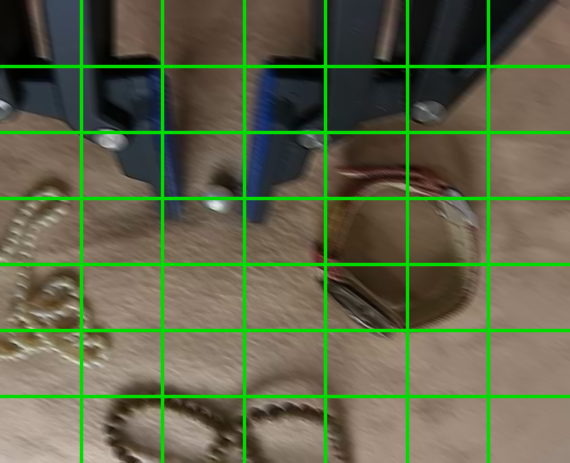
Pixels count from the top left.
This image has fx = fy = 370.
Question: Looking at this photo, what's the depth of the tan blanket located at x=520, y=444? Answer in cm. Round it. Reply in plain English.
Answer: It's about 16 centimetres away.

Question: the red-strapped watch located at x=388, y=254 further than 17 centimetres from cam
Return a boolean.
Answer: false

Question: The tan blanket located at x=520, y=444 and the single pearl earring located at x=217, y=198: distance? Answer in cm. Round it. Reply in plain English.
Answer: The distance is about 22 centimetres.

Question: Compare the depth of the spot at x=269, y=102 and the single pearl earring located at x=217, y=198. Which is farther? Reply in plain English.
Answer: The single pearl earring located at x=217, y=198 is the farther one.

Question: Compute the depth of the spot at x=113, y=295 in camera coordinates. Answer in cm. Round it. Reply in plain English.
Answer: Approximately 12 centimetres.

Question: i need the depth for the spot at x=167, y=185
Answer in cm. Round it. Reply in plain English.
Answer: About 10 centimetres.

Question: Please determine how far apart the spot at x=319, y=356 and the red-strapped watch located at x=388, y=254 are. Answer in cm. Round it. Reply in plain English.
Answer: roughly 5 centimetres

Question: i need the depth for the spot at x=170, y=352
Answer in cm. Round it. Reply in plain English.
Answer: 13 centimetres from the camera.

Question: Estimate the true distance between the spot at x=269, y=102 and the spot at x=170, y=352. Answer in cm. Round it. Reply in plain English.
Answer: About 10 centimetres apart.

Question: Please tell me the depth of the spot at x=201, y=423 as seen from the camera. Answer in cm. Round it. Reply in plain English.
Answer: Maybe 14 centimetres.

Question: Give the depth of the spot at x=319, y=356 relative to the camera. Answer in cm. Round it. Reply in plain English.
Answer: About 14 centimetres.

